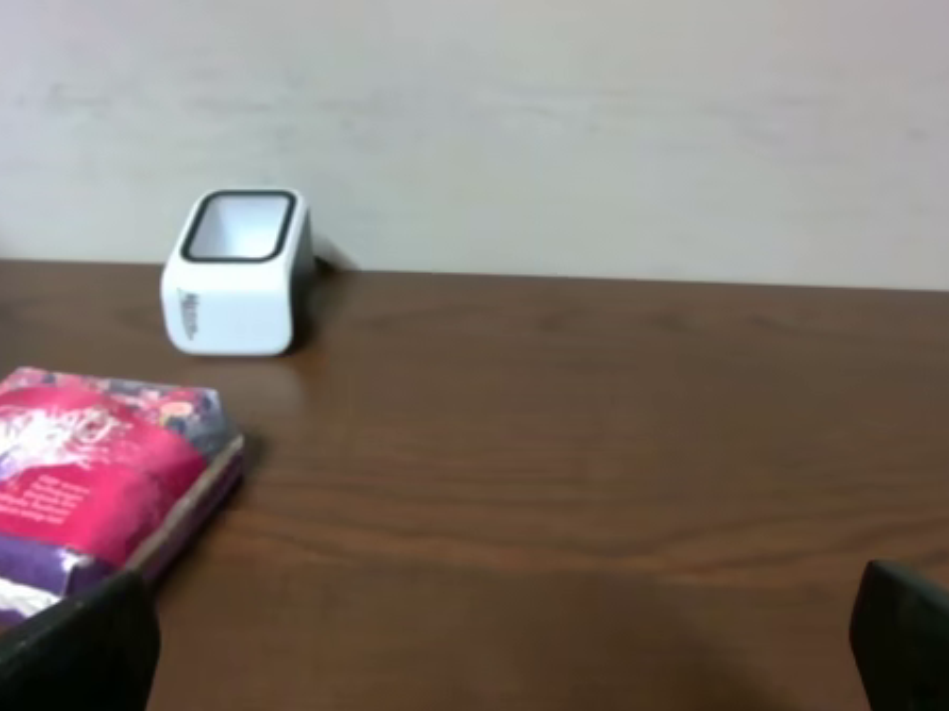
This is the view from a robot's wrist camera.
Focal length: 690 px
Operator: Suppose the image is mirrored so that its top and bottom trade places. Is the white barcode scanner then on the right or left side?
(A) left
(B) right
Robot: (A) left
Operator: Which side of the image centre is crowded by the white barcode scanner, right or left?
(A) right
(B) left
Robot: (B) left
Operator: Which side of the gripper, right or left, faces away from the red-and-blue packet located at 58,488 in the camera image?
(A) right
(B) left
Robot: (A) right
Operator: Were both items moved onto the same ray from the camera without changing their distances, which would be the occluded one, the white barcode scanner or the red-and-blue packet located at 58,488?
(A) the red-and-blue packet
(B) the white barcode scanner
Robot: (B) the white barcode scanner
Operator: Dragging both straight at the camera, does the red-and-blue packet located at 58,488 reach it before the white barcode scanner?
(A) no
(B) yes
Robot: (B) yes
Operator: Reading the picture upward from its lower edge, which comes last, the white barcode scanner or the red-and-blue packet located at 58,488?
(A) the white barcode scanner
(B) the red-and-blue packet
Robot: (A) the white barcode scanner
